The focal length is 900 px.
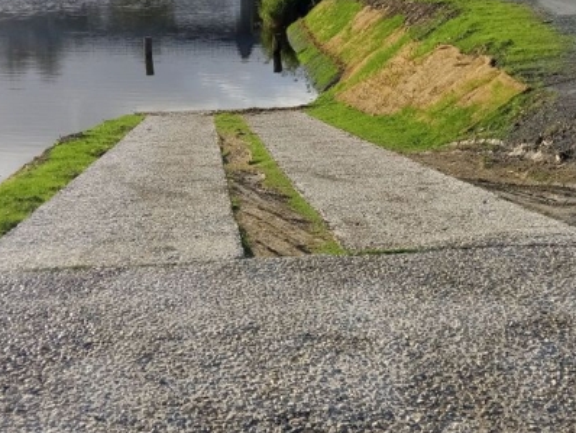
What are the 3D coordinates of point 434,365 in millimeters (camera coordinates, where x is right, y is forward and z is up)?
(926, 5706, -937)

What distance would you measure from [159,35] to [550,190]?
3216 cm

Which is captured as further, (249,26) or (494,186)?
(249,26)

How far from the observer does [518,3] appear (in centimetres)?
2361

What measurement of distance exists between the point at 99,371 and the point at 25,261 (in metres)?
2.56

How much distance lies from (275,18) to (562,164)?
3064cm

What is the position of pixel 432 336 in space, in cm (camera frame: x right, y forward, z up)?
(97, 611, -81)

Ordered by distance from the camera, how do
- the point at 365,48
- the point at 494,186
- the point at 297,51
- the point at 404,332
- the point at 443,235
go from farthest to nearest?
the point at 297,51 → the point at 365,48 → the point at 494,186 → the point at 443,235 → the point at 404,332

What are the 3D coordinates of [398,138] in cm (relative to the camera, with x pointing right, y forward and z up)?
(201, 1631, 142)

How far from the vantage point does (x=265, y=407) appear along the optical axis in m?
5.26

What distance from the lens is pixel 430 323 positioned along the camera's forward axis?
631 cm

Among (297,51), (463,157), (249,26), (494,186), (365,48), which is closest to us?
(494,186)

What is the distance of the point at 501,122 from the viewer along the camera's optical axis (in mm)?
13756

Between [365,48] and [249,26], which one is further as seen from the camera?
[249,26]

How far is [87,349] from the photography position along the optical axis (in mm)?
6086

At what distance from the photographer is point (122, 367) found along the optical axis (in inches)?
229

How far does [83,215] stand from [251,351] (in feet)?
14.7

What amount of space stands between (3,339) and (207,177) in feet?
19.9

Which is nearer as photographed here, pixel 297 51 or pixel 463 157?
pixel 463 157

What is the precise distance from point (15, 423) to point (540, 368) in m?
3.15

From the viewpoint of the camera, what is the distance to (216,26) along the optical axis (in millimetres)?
44303

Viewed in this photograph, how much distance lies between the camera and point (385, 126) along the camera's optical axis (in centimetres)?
1778

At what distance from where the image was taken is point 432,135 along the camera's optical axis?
15.4 metres
